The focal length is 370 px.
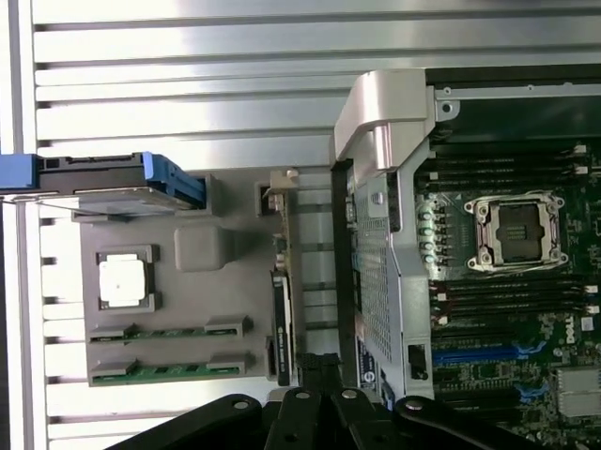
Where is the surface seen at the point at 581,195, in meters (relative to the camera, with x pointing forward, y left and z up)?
(0.366, -0.282, 0.034)

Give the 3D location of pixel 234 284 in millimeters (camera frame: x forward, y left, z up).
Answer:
(367, 65, -55)

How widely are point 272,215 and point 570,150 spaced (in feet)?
0.98

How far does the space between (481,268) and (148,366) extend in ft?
1.12

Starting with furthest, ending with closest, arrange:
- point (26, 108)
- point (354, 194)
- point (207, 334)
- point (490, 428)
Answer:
point (26, 108)
point (207, 334)
point (354, 194)
point (490, 428)

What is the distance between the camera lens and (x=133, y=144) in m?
0.38

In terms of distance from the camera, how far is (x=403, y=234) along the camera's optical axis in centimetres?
22.5

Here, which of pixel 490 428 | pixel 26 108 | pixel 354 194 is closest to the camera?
pixel 490 428

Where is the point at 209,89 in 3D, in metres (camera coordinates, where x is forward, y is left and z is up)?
(0.380, 0.093, 0.145)

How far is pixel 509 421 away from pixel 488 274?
146mm

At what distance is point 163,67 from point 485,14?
0.34 meters

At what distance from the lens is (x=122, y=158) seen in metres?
0.22

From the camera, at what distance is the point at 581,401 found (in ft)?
1.16

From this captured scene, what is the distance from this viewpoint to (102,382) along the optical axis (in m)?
0.34

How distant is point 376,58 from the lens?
384 mm

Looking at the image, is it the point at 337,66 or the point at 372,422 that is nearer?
the point at 372,422

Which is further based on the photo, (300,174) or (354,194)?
(300,174)

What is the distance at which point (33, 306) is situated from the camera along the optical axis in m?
0.37

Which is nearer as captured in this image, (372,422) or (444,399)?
(372,422)

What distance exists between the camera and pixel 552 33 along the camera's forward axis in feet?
1.27

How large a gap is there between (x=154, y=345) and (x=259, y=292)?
0.12 m

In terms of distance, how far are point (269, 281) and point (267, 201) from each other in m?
0.08

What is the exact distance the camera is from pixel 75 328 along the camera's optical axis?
0.37 metres
